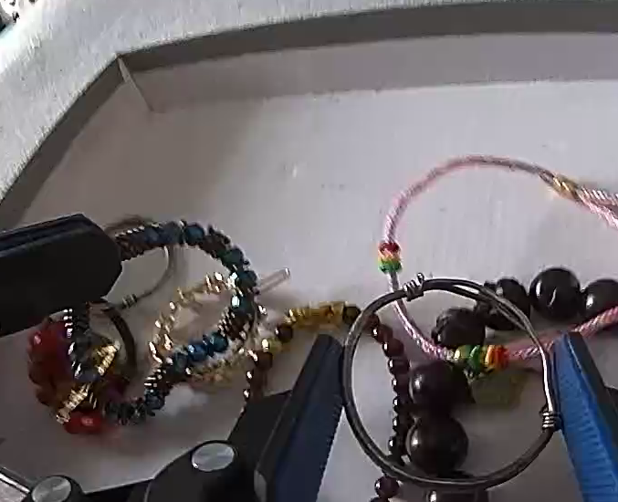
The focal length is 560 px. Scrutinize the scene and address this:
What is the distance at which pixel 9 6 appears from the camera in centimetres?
137.7

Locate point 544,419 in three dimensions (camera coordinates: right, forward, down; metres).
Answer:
(0.051, 0.115, 0.039)

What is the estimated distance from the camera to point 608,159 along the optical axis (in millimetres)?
165

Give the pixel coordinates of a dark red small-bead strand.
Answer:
(379,437)

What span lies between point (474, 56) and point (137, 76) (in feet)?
0.533

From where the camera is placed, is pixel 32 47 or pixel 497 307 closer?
pixel 497 307

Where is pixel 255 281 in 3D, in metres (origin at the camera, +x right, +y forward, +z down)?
(-0.016, 0.168, 0.009)

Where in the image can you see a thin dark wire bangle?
[452, 382]

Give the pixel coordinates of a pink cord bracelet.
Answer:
(525, 236)

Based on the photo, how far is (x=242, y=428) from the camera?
9.4cm

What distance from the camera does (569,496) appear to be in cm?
11.0

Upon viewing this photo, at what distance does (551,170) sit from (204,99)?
0.538ft

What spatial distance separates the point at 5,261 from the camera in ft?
0.388

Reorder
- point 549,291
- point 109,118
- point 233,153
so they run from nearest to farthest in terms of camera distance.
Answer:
1. point 549,291
2. point 233,153
3. point 109,118

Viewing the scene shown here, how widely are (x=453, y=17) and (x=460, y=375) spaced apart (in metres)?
0.134

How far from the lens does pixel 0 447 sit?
6.91 inches

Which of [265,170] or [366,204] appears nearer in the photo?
[366,204]

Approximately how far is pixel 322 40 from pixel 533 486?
0.180 metres

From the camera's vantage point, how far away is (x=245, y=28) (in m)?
0.226

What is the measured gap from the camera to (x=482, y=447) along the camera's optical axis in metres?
0.125
